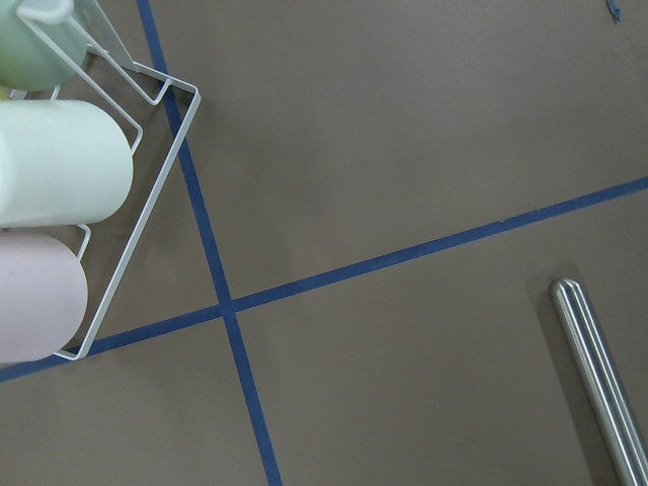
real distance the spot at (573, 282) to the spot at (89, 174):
350 millimeters
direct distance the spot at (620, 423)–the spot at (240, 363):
295 millimeters
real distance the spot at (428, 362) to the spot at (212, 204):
213 millimeters
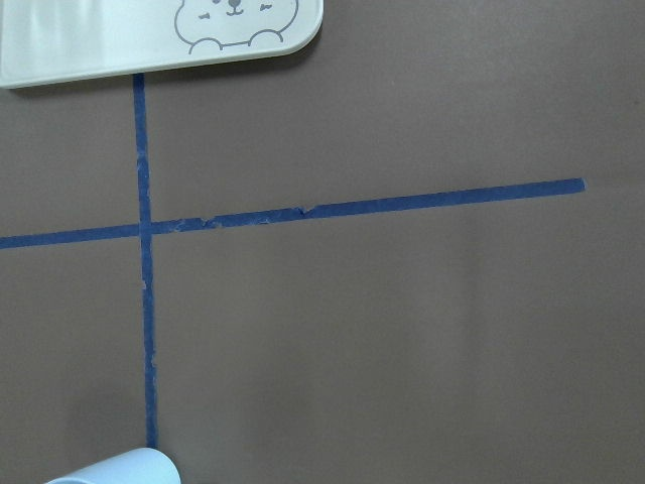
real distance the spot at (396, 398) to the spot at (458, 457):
55 millimeters
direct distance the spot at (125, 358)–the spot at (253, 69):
250 millimeters
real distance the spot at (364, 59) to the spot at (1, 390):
399 millimeters
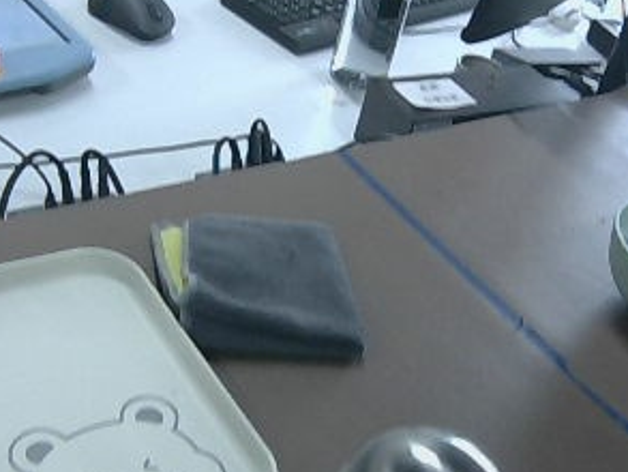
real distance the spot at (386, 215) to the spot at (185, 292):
218 millimeters
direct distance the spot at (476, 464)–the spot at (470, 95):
947 millimeters
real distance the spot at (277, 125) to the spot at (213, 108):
69 millimeters
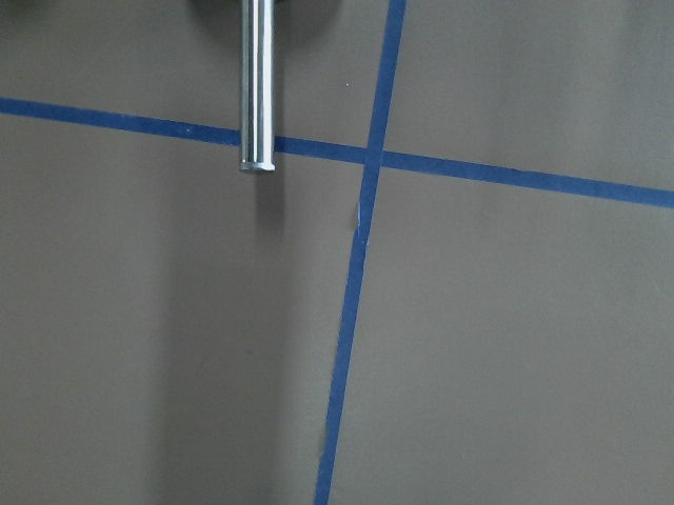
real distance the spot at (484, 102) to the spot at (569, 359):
172 millimeters
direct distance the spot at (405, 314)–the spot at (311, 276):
66 millimeters
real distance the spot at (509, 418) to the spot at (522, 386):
23 millimeters
